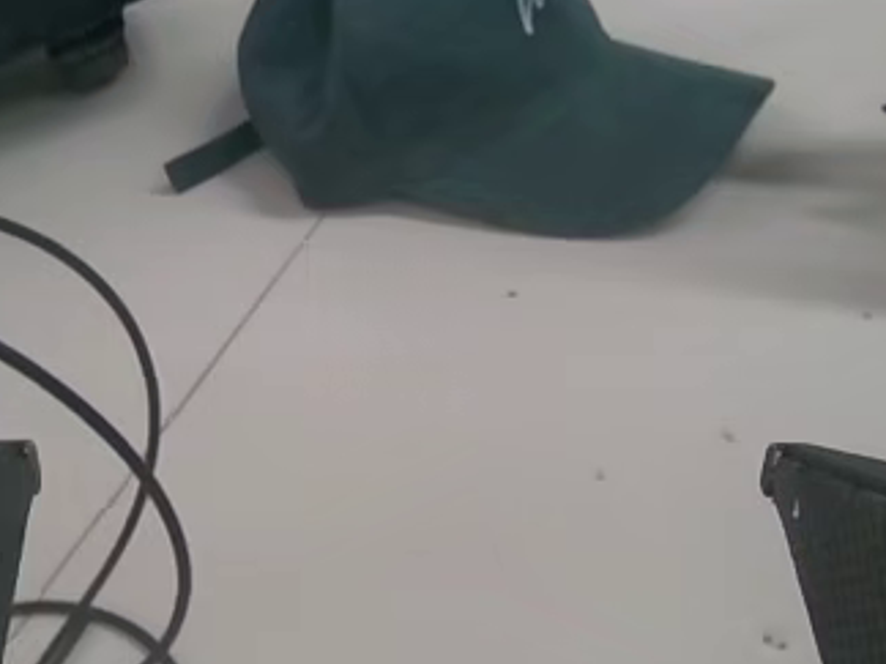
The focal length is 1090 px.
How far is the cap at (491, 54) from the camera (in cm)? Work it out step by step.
True size ≈ 25.1 cm
Edges: (245, 25), (772, 88)
Size in pixels = √((772 - 245)² + (88 - 25)²) = 531 px
Distance from the camera = focal length · true size / size in pixels = 1090 · 25.1 / 531 = 51.5 cm
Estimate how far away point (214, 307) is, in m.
0.459
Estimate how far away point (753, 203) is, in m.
0.453
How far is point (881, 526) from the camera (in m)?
0.083
